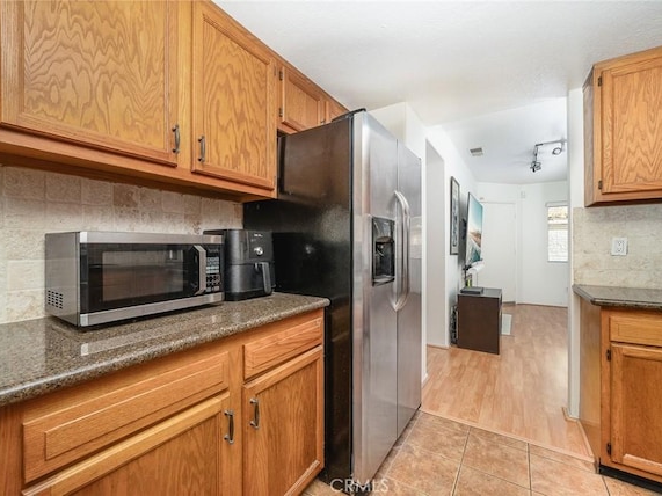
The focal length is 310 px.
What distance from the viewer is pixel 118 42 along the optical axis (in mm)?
1046

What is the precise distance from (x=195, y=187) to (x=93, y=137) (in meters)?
0.56

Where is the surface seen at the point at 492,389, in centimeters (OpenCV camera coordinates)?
(132, 117, 263)

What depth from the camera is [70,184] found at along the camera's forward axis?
121cm

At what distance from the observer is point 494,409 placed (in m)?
2.31

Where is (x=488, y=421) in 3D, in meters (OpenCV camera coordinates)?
(1.06, 1.17, 2.16)

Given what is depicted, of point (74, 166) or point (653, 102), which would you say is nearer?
point (74, 166)

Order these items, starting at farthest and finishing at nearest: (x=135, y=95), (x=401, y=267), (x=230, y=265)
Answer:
(x=401, y=267) → (x=230, y=265) → (x=135, y=95)

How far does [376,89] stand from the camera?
2.24 metres

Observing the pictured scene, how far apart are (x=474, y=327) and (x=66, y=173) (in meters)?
3.77

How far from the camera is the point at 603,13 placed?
1536 mm

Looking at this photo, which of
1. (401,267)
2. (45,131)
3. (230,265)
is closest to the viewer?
(45,131)

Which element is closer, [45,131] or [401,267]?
[45,131]

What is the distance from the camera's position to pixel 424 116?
8.97 feet

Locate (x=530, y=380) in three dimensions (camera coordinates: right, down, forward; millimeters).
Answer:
(1742, 1163, 2816)

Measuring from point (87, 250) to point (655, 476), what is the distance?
8.49 ft

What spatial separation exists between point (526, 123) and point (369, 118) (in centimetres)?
250

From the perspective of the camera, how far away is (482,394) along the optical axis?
2545 mm

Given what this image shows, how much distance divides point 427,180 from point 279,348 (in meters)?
3.07

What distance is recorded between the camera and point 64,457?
0.68 meters

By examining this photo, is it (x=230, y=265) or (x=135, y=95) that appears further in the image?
(x=230, y=265)

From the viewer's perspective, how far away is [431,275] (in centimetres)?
373

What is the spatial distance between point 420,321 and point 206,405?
1.67m
